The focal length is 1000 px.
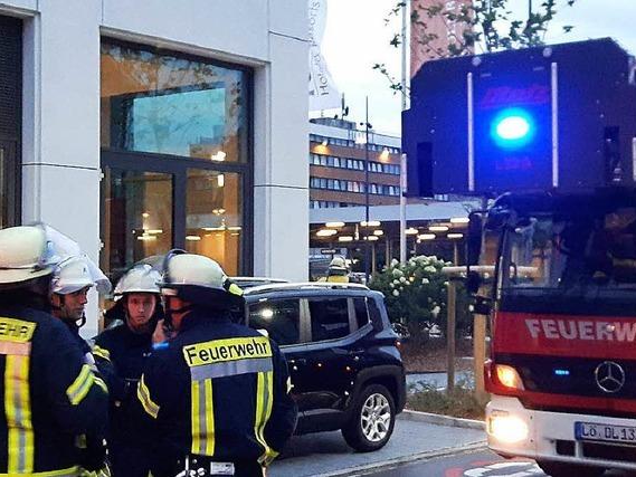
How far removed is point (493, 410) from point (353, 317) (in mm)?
2693

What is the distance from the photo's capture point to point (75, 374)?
144 inches

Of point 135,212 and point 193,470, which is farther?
point 135,212

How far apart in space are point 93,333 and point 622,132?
22.5 ft

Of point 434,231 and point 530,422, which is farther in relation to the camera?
point 434,231

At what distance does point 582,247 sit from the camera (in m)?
7.92

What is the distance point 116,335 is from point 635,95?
385 cm

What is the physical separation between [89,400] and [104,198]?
9.25 meters

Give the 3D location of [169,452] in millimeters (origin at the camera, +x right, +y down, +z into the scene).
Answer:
(-606, 875, 4079)

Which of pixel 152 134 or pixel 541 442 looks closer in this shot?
pixel 541 442

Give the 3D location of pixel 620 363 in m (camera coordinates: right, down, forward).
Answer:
(2.27, 0.94, 7.48)

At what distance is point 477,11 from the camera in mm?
17339

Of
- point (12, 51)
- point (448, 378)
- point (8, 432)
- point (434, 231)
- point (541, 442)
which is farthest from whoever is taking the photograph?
point (434, 231)

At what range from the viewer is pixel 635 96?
684 cm

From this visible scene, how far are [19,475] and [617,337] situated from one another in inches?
201

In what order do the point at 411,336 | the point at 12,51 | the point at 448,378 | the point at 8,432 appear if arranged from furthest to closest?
the point at 411,336 → the point at 448,378 → the point at 12,51 → the point at 8,432

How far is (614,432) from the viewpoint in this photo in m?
7.41

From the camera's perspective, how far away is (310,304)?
32.8 ft

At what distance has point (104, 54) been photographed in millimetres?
12536

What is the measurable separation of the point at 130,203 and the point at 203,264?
932cm

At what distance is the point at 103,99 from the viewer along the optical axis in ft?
41.4

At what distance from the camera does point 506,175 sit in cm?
743

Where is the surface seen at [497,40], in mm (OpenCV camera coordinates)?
(3098, -3406, 17214)
